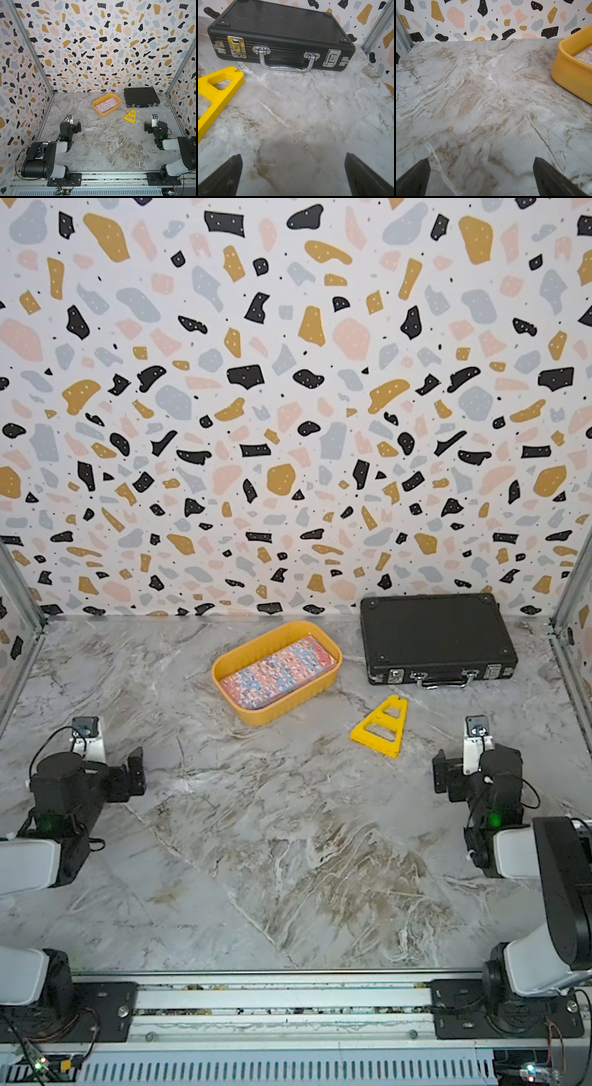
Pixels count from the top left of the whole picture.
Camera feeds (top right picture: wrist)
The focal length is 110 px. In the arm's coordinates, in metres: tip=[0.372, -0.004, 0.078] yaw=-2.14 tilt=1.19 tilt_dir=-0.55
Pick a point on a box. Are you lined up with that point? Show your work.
Box: at (585, 88)
Spot straight below the gripper: (484, 178)
Error right in the picture ≈ 0.179 m
Error up in the picture ≈ 0.118 m
Picture right, in the arm's axes = (cos(yaw), sin(yaw)) = (cos(-2.14), sin(-2.14)) = (-0.539, -0.842)
Picture up, in the arm's axes = (-sin(yaw), cos(yaw)) = (0.842, -0.539)
Move = error right × picture right + error up × picture up = 0.179 × (-0.539, -0.842) + 0.118 × (0.842, -0.539) = (0.003, -0.214) m
Target = tip + move = (0.372, -0.004) + (0.003, -0.214) = (0.375, -0.218) m
Length of the move = √(0.003² + (-0.214)²) = 0.214 m
Lined up (within 0.02 m)? 0.214 ≥ 0.02, so no
